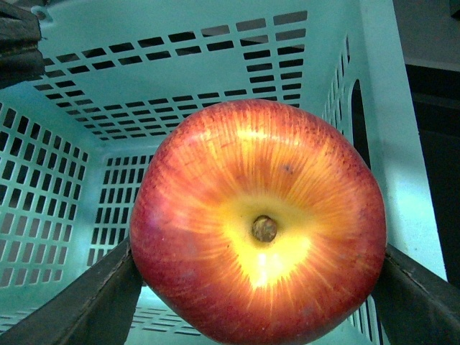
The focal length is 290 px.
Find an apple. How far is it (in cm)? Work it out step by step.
Position in the image: (263, 223)
Edge pixels: (169, 135), (348, 314)
Size in the image = sqrt((348 - 169)^2 + (314 - 135)^2) = 253 px
Real size ≈ 6.8 cm
Distance from the camera = focal length * real size / size in the image = 290 * 6.8 / 253 = 7.8 cm
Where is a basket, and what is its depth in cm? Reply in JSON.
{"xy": [403, 180], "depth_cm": 12.1}
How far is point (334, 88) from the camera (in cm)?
23.5
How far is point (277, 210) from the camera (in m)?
0.074
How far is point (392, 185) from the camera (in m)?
0.122
